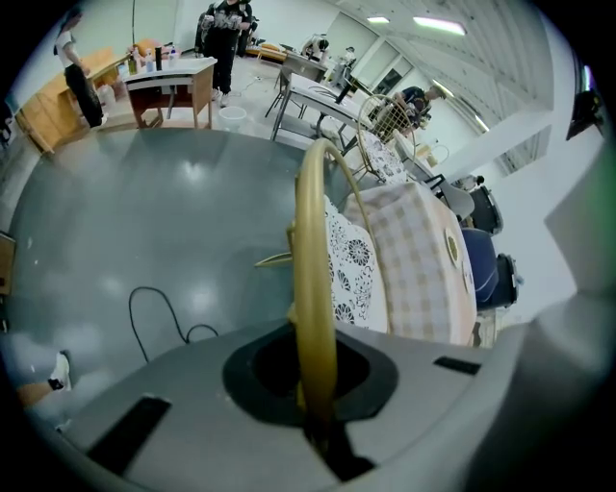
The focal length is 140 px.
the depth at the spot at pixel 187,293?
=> 55.7 cm.
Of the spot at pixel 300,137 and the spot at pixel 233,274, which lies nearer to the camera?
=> The spot at pixel 233,274.
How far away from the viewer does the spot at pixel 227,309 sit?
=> 61.0 cm.
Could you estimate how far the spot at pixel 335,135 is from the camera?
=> 121.4 cm.
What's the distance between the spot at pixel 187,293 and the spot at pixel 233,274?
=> 24.7 cm.
